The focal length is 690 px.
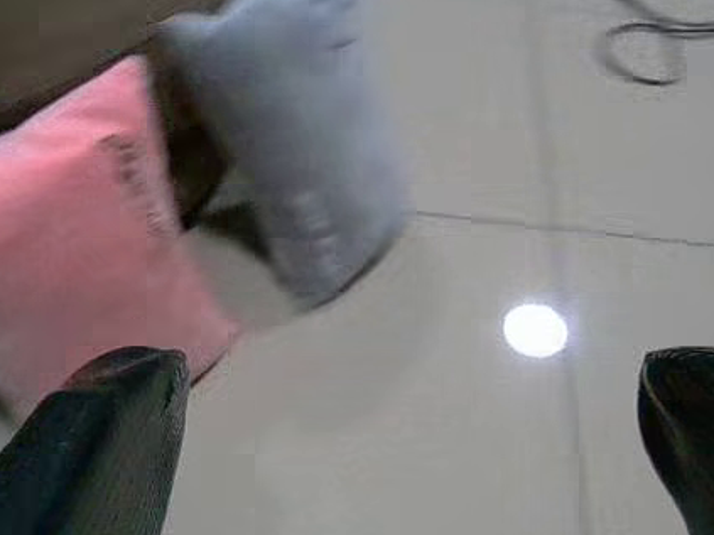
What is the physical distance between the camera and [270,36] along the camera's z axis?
2.292 ft

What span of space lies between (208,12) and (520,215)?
0.539 meters

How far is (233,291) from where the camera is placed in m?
0.926

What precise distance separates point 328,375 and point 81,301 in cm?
33.6

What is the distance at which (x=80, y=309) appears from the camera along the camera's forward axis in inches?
24.70

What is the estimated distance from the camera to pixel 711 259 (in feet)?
3.285

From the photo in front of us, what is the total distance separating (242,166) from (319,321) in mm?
232

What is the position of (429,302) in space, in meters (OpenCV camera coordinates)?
(0.097, 0.049, 0.931)

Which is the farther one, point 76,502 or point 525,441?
point 525,441

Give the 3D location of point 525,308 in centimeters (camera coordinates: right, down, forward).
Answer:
(22.9, 5.6, 93.5)

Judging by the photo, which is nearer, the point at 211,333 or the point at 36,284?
the point at 36,284

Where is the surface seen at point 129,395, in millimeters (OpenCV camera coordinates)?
(-26, 15, 78)

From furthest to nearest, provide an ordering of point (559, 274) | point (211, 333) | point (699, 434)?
point (559, 274)
point (211, 333)
point (699, 434)

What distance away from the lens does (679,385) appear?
90 mm

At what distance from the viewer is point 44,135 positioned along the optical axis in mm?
568

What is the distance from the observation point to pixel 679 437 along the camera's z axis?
0.302ft

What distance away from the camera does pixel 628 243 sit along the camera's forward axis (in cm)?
101.1

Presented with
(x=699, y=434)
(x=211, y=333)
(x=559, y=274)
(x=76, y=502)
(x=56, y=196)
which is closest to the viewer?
(x=76, y=502)

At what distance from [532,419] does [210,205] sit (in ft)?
1.779

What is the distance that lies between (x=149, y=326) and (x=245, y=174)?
21.5 cm

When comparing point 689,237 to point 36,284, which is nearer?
point 36,284

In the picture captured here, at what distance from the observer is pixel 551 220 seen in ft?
3.380

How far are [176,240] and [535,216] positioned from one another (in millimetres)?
559
